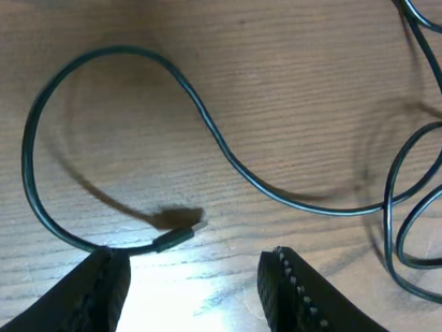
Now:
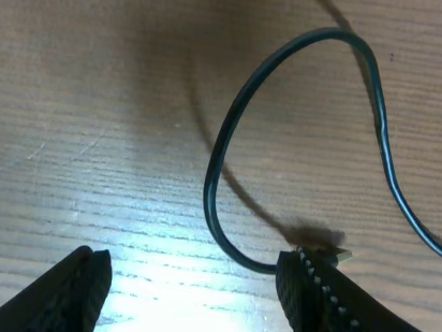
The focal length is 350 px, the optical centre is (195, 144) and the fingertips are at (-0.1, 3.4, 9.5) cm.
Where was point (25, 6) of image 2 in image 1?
out of view
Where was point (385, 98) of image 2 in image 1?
[198, 89]
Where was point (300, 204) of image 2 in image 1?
[157, 194]
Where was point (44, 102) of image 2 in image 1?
out of view
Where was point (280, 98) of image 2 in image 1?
[113, 110]
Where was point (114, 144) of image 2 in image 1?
out of view
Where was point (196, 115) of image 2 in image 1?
[44, 142]
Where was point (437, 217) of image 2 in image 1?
[276, 174]
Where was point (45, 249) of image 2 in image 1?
out of view
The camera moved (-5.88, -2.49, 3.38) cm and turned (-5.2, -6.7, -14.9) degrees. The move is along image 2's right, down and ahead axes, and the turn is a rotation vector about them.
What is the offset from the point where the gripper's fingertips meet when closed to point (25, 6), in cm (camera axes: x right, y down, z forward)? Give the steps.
Same point in image 1: out of view, so can't triangulate
Depth by eye ≈ 16.3 cm
Right of the camera = (x − centre x) × depth ÷ focal length = (25 − 195) × 16.3 ÷ 350 = -7.9 cm
Down from the camera = (y − centre y) × depth ÷ focal length = (6 − 144) × 16.3 ÷ 350 = -6.4 cm
Offset = (right, down, depth) − fingertips = (-7.9, -6.4, 16.3) − (-0.1, 3.4, 9.5) = (-7.8, -9.8, 6.8) cm
Would closing now pinch that exact spot? no
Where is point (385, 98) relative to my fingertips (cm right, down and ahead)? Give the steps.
Same point in image 1: (198, 89)
Lens distortion: small
Corrected for the turn = (198, 89) rotated by (5.2, 6.7, 14.9) degrees = (258, 64)
Parallax in x = 258 − 385 = -127 px
Pixels from centre = 258 − 195 = 63 px
Depth = (focal length × move right − pixels from centre × move ahead) ÷ parallax = (350 × (-5.88) − 63 × 3.38) ÷ (-127) = (-2058 − 212.94) ÷ (-127) = -2270.94 ÷ (-127) = 17.9 cm
Right of the camera = (x − centre x) × depth ÷ focal length = (385 − 195) × 17.9 ÷ 350 = 9.7 cm
Down from the camera = (y − centre y) × depth ÷ focal length = (98 − 144) × 17.9 ÷ 350 = -2.4 cm
Offset = (right, down, depth) − fingertips = (9.7, -2.4, 17.9) − (-0.1, 3.4, 9.5) = (9.8, -5.8, 8.4) cm
Would closing now pinch that exact spot? no
